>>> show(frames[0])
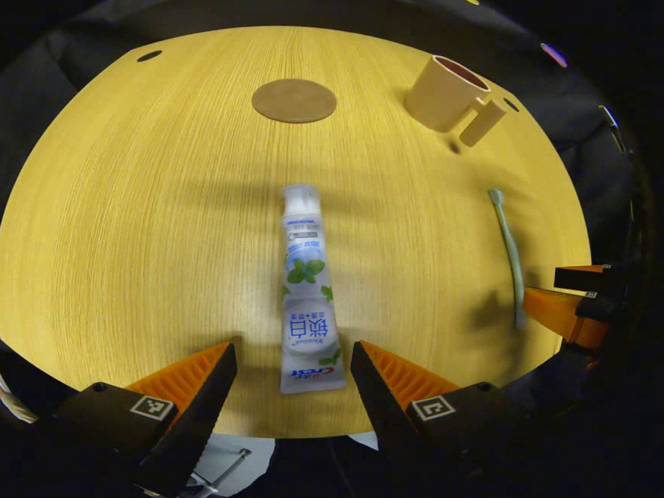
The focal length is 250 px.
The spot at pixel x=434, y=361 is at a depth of 17 centimeters.
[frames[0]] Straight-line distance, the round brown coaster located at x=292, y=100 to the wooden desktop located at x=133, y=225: 20 centimeters.
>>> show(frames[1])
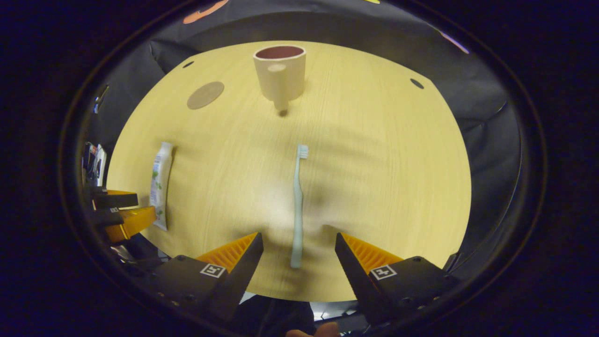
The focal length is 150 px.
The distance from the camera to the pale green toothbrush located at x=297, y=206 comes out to 18 centimeters.
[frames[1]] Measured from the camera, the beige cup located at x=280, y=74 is 14 centimeters away.
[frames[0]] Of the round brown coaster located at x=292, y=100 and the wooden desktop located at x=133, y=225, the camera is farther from the round brown coaster.
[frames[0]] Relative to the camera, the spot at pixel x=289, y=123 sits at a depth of 20 centimeters.
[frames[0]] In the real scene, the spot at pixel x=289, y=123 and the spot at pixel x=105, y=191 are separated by 19 centimeters, point to point.
